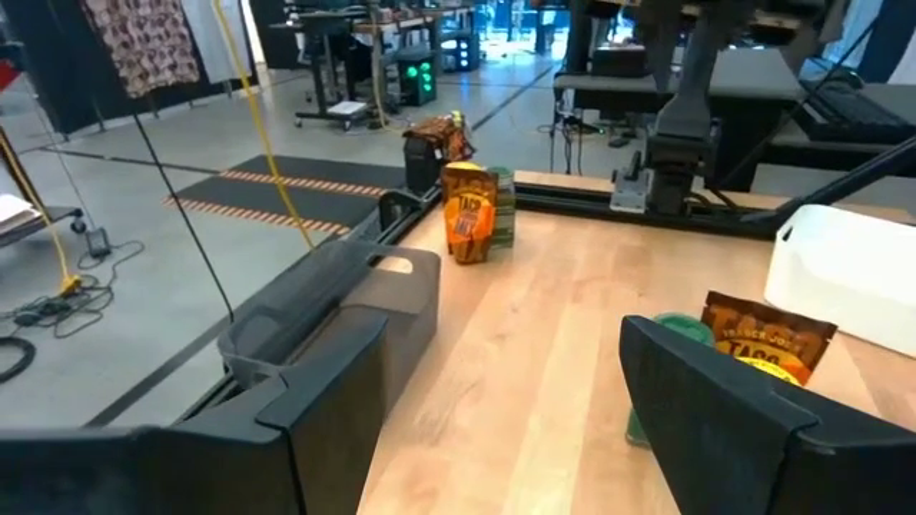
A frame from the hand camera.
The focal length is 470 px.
Question: How far does the TCP still need to travel forward to reach the level of the brown packet at pixel <770, 336> in cm?
Answer: roughly 19.8 cm

Question: Do I correct left or right to get aligned with the brown packet at pixel <770, 336>?
Answer: right

